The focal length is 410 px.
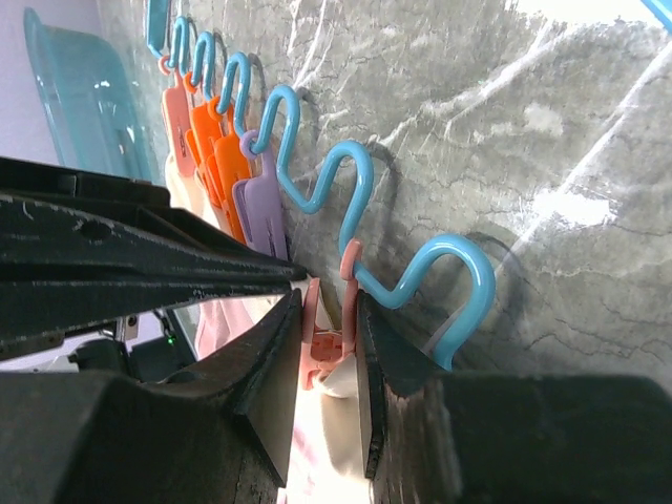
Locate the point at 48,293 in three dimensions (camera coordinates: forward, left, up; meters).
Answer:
(0.137, 0.099, -0.015)

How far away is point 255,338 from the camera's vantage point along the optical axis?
0.323ft

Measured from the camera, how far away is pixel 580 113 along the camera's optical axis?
0.075 m

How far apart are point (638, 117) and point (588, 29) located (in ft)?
0.058

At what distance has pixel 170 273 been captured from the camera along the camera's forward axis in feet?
0.513

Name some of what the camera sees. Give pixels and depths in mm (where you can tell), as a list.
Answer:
- purple clip [268, 215]: 193 mm
- light-blue wavy hanger [363, 180]
- pink clip [327, 336]: 154 mm

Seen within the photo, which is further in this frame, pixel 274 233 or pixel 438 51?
pixel 274 233

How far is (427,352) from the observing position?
0.420ft

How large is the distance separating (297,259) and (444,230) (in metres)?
0.098

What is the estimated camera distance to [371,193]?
0.125 metres

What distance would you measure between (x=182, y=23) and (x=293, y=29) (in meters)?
0.139

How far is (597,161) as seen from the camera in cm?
7.4

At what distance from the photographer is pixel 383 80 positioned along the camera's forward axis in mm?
117

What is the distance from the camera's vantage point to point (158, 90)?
0.371 meters

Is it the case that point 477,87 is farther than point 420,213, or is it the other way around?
point 420,213

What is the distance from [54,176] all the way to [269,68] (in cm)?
10.0

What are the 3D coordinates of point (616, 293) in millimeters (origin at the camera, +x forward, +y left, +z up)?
(77, -51, -8)

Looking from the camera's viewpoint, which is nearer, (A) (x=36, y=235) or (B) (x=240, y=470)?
(B) (x=240, y=470)
